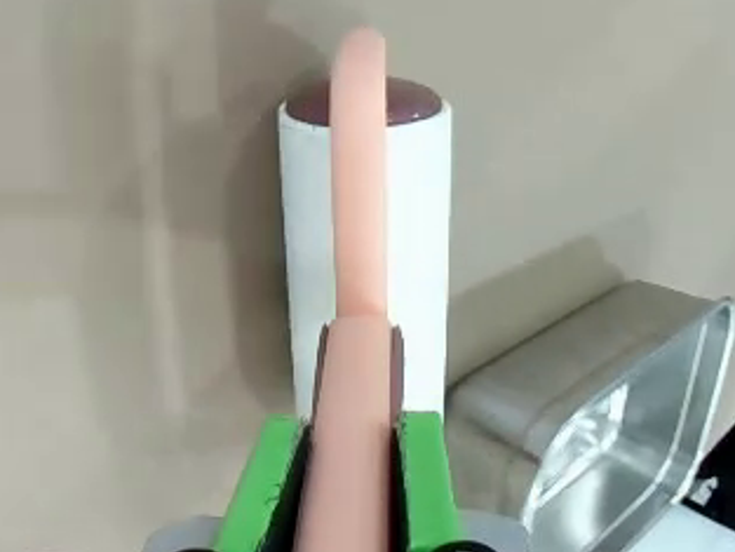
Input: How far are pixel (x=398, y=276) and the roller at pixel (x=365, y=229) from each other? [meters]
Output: 0.029 m.
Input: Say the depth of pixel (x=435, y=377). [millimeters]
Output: 238 mm.
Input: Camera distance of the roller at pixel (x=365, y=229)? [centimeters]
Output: 19.2 cm.
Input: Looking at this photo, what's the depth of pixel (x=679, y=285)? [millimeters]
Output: 482 mm.
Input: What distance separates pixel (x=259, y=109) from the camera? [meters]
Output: 0.221 m.
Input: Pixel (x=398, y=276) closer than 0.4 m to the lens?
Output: Yes.
